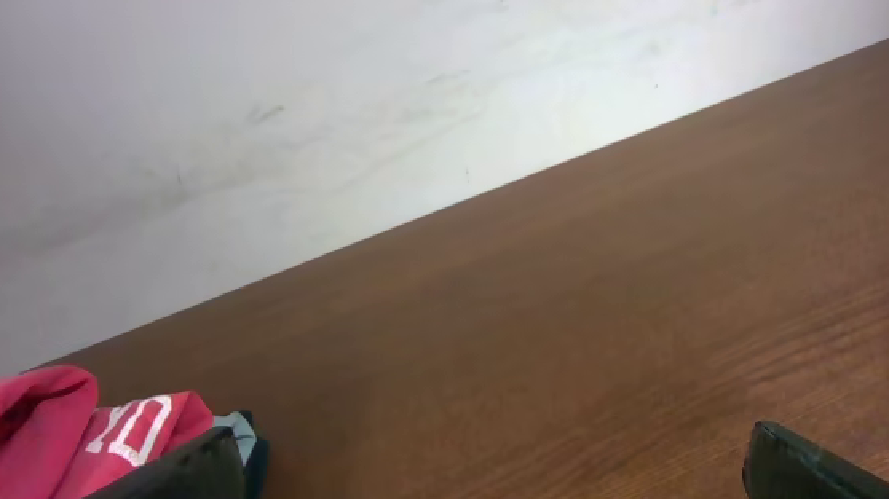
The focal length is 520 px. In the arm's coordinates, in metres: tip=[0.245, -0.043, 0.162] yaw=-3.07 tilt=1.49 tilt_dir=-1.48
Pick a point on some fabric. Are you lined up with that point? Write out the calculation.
Fabric: at (66, 445)
Where the gripper would land if lowered straight down: below the picture
Error right in the picture ≈ -0.211 m
Error up in the picture ≈ 0.088 m
Picture right, in the arm's axes = (cos(yaw), sin(yaw)) = (cos(-3.07), sin(-3.07)) = (-0.997, -0.072)
Picture up, in the arm's axes = (-sin(yaw), cos(yaw)) = (0.072, -0.997)
Move = error right × picture right + error up × picture up = -0.211 × (-0.997, -0.072) + 0.088 × (0.072, -0.997) = (0.217, -0.073) m
New position = tip + move = (0.245, -0.043) + (0.217, -0.073) = (0.462, -0.116) m
Distance to move = √(0.217² + (-0.073)²) = 0.229 m
Lined up (within 0.02 m)? 0.229 ≥ 0.02, so no
